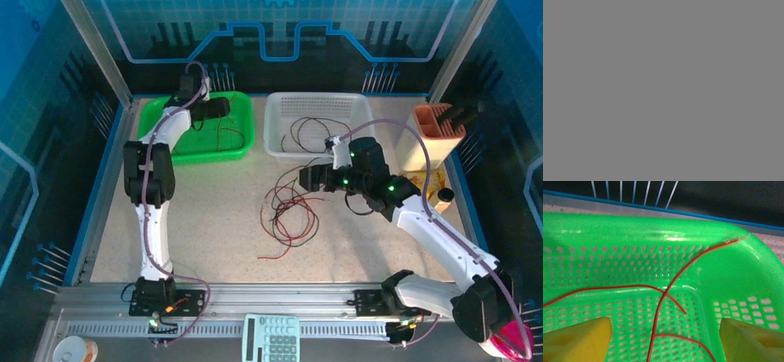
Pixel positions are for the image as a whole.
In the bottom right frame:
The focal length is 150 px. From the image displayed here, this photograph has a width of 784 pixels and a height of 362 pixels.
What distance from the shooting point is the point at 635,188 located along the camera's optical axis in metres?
0.207

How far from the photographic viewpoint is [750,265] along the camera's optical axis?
137mm

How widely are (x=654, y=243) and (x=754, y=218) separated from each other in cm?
27.5

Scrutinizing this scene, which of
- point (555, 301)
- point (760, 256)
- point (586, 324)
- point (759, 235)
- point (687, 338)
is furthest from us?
point (759, 235)

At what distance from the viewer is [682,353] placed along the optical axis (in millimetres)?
175

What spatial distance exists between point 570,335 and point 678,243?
9.3cm

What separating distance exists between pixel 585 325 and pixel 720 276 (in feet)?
0.441

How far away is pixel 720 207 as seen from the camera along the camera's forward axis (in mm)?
258

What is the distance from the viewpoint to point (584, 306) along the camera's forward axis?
161 millimetres

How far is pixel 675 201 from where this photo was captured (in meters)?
0.236

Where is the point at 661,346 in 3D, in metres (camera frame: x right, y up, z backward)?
(-0.002, -0.087, -0.171)

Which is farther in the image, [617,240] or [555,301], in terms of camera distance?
[555,301]

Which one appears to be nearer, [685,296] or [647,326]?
[647,326]

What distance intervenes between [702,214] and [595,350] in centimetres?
26.6

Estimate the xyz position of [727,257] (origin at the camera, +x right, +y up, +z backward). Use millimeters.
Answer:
(61, 14, -140)

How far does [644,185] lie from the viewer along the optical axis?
20.4 centimetres

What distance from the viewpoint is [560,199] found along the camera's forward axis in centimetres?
20.4
